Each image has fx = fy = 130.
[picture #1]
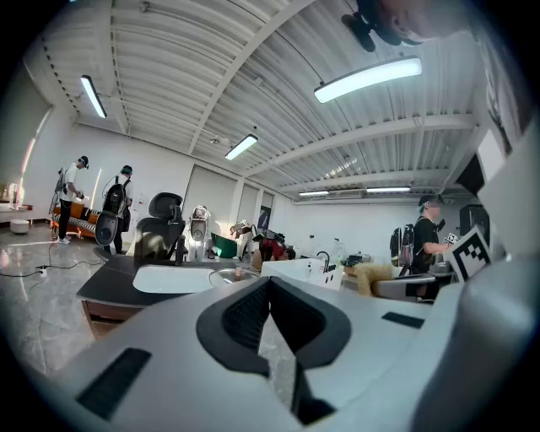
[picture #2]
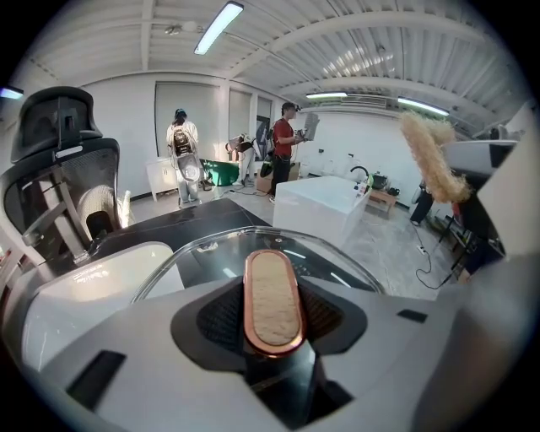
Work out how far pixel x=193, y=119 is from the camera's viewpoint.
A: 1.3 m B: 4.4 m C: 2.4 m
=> C
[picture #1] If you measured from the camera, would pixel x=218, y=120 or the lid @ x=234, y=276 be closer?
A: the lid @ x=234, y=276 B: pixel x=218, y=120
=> A
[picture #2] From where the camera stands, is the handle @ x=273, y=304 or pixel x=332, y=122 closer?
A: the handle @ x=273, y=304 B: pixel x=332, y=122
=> A
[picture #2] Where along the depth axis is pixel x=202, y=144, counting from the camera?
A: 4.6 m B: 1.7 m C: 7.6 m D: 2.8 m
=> D
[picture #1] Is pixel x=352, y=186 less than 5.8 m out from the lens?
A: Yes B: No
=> A
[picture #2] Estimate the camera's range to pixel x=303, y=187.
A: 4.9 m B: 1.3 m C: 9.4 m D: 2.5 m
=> B
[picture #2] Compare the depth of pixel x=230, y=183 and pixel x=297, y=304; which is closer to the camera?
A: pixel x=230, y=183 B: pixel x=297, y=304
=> B
